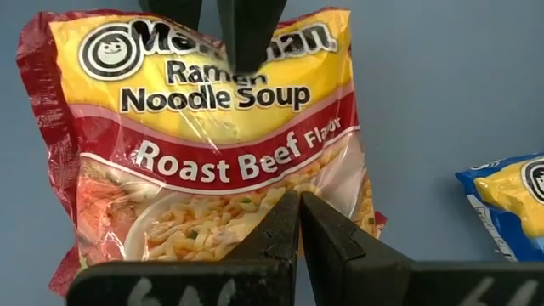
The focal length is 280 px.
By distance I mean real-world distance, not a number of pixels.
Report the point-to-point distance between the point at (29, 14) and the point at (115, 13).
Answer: 3.0 in
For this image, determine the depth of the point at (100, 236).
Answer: 3.5 in
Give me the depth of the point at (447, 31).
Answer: 5.8 in
